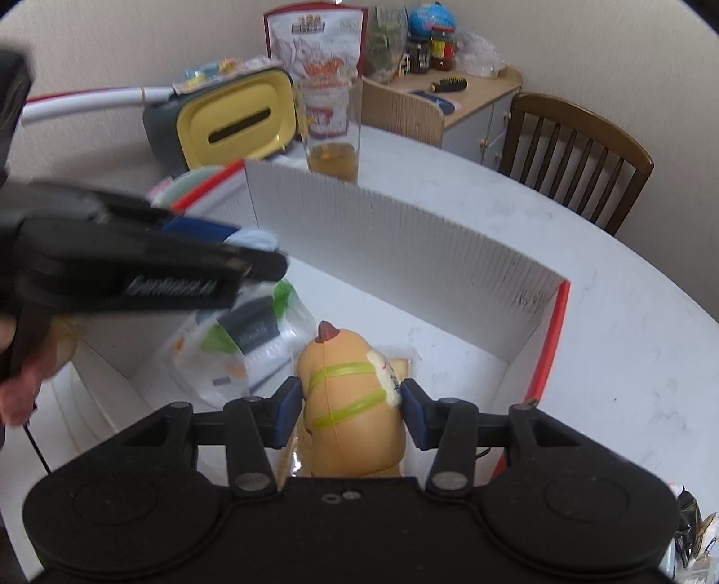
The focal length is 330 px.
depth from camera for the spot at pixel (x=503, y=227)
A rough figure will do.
Seen from the camera, the spot at pixel (x=503, y=227) lies at a depth of 363 millimetres.
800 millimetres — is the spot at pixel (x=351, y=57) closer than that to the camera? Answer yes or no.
yes
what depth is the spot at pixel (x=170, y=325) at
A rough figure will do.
The distance from the camera to the spot at pixel (x=170, y=325) is 275 millimetres.
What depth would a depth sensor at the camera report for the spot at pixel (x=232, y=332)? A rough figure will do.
The distance between the lens and the spot at pixel (x=232, y=332) is 226 millimetres.
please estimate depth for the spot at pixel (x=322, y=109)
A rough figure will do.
The depth at the spot at pixel (x=322, y=109) is 292 millimetres.
